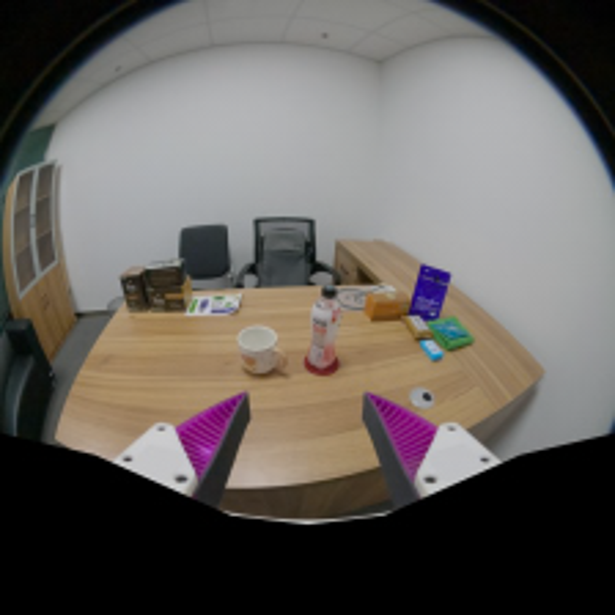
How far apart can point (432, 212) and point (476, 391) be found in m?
1.17

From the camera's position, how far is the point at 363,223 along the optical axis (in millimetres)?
2030

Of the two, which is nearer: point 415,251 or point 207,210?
point 415,251

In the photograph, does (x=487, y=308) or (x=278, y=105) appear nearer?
(x=487, y=308)

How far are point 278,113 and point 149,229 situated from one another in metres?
1.41

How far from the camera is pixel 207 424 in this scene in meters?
0.11

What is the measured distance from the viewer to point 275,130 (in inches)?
58.31

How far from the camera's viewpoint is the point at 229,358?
59.1 cm

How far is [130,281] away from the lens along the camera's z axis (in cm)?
66.2

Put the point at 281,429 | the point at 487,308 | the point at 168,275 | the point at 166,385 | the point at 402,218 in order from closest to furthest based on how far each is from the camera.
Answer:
the point at 281,429 < the point at 166,385 < the point at 168,275 < the point at 487,308 < the point at 402,218

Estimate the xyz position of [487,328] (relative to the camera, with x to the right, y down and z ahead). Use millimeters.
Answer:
(742, 88, 784)

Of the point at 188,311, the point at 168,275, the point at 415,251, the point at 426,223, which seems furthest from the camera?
the point at 415,251

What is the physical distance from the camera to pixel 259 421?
0.44 meters

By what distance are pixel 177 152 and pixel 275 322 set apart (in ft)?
5.52

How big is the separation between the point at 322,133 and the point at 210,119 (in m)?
0.92

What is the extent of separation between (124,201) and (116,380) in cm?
178.7

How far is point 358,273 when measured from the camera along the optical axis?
4.536 ft

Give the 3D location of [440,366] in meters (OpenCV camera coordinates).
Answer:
(0.381, 0.172, 0.599)

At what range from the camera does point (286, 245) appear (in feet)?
4.87

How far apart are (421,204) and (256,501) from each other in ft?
5.61

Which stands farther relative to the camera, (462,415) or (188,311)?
(188,311)

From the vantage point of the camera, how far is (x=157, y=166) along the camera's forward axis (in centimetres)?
137.3

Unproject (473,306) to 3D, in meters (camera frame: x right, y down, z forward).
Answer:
(0.789, -0.003, 0.945)
